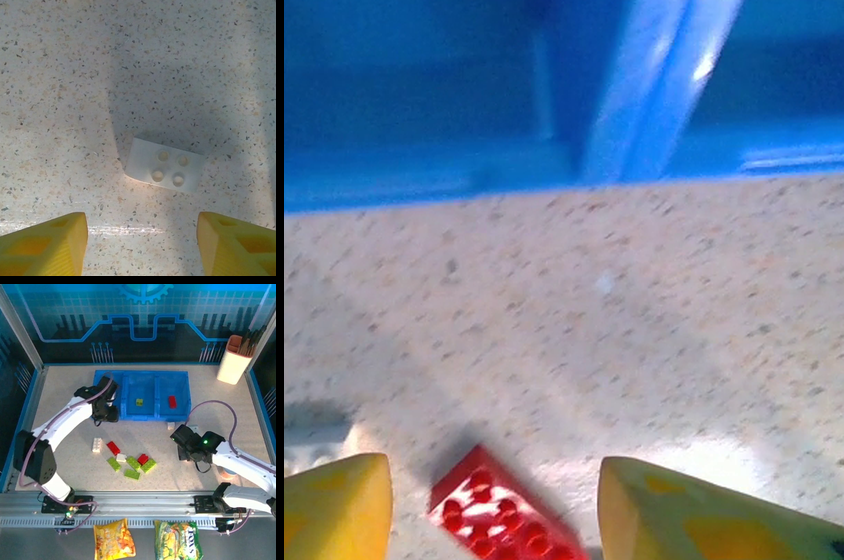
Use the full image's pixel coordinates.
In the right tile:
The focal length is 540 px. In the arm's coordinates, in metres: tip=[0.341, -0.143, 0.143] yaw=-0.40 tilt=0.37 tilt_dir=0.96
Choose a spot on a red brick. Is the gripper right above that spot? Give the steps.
Red brick: at (507, 527)
Going straight down, the gripper lands at: (470, 335)
Gap right in the image ≈ 0.014 m
Gap up in the image ≈ -0.074 m
Image right, in the arm's axes = (cos(yaw), sin(yaw)) = (cos(-0.40), sin(-0.40)) = (0.921, -0.389)
Image up, in the arm's axes = (-sin(yaw), cos(yaw)) = (0.389, 0.921)
Move = gap right · image right + gap up · image up = 0.014 · (0.921, -0.389) + (-0.074) · (0.389, 0.921) = (-0.016, -0.074) m
Goal = tip + move = (0.341, -0.143) + (-0.016, -0.074) = (0.325, -0.217) m
Distance to move = √((-0.016)² + (-0.074)²) = 0.076 m
Lined up (within 0.02 m)? 0.076 ≥ 0.02, so no
